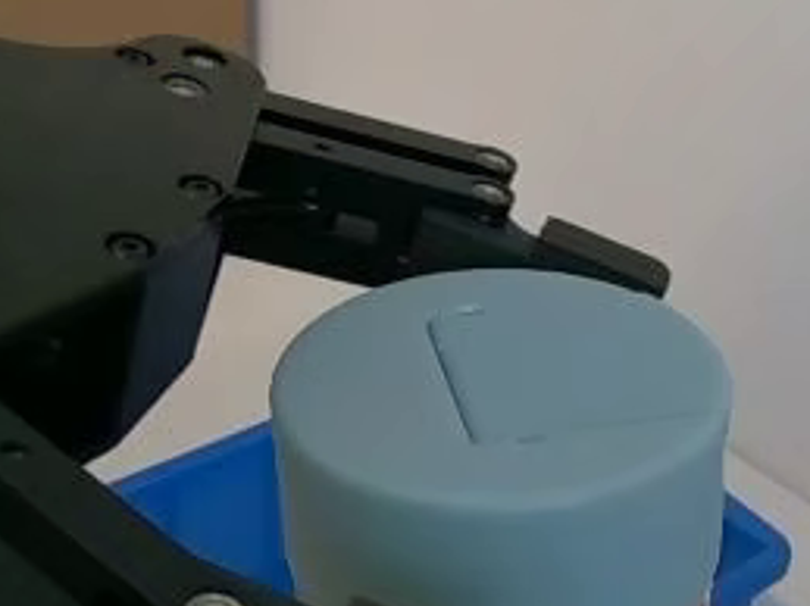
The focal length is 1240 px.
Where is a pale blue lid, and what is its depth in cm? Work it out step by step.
Position in the image: (505, 438)
Edges: (276, 443), (723, 492)
Apparent size = sqrt((723 - 276)^2 + (492 - 443)^2) = 450 px
True size ≈ 4.4 cm
Depth = focal length * true size / apparent size = 1240 * 4.4 / 450 = 12.1 cm
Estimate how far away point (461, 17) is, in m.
0.688
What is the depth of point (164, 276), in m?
0.127
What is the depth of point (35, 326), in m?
0.110
